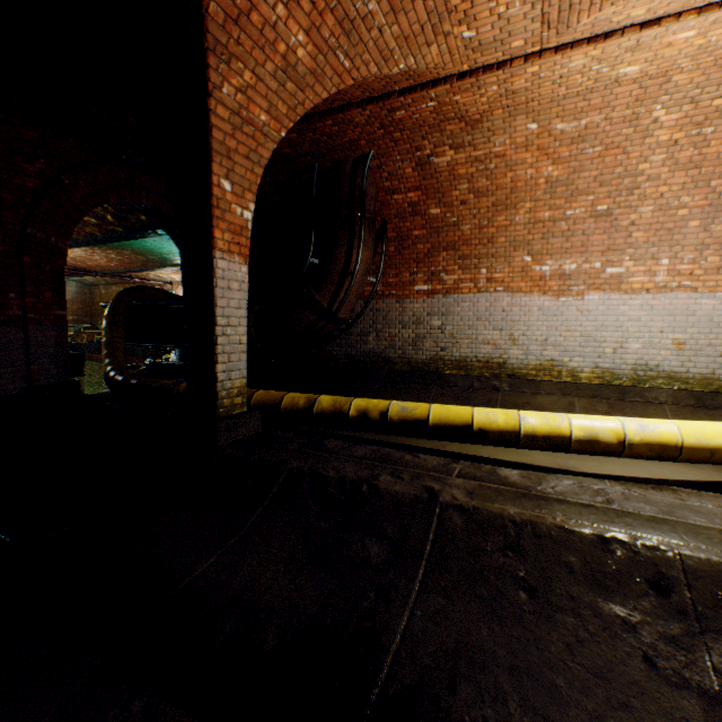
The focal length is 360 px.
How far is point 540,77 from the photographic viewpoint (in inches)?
175

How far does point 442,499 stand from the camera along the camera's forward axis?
8.09ft

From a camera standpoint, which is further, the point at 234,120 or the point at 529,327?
the point at 529,327

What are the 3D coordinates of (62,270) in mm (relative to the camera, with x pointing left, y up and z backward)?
(5347, 1627, -6469)

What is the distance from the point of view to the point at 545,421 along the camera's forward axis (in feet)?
12.7

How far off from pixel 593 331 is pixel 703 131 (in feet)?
10.00

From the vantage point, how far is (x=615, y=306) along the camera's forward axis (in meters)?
6.23

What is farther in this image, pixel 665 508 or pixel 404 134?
pixel 404 134

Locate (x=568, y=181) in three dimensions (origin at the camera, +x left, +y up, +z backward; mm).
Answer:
(-3398, 2954, -5926)

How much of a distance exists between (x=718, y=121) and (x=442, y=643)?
7028 mm

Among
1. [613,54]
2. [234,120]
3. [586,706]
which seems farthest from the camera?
[613,54]

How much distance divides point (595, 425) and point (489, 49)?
4.38 m

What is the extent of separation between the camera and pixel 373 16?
3.49 meters

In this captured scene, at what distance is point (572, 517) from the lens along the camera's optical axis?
2256 mm

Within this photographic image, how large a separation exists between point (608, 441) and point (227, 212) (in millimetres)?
4440

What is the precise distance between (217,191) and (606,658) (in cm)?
417

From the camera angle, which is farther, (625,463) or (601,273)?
(601,273)

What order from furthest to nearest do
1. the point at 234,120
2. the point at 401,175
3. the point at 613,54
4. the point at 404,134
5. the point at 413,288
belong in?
the point at 413,288 → the point at 401,175 → the point at 404,134 → the point at 613,54 → the point at 234,120

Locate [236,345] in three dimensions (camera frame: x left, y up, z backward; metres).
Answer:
(1.30, 0.16, -3.77)

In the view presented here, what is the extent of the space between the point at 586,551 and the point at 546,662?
2.18 ft

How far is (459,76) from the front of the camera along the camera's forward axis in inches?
179

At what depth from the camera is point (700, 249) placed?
18.6ft

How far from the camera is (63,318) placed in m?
6.52
